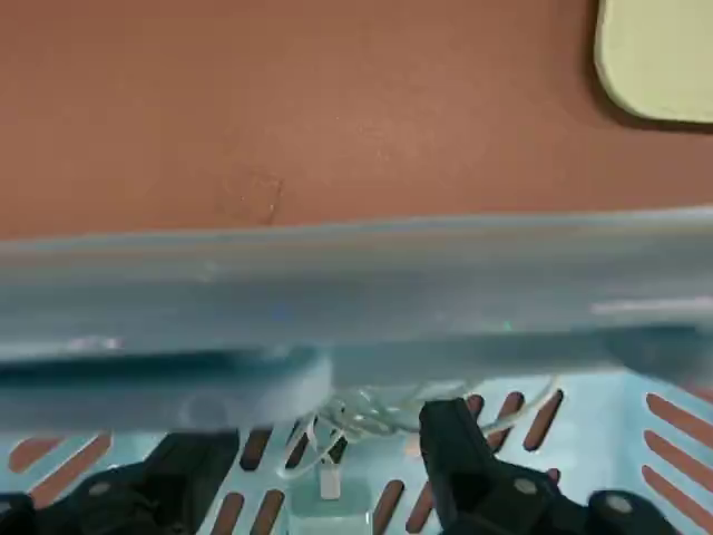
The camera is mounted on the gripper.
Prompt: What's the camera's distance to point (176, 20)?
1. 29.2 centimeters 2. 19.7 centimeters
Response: 2.

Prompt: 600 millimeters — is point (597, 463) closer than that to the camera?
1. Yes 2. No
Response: 1.

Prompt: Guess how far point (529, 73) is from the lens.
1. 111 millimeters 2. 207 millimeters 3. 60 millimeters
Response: 2.

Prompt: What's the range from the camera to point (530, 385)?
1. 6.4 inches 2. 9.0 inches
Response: 2.

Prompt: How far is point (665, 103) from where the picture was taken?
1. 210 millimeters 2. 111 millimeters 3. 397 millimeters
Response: 1.

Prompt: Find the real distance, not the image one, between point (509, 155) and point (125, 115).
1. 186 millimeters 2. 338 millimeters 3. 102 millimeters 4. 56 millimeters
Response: 1.

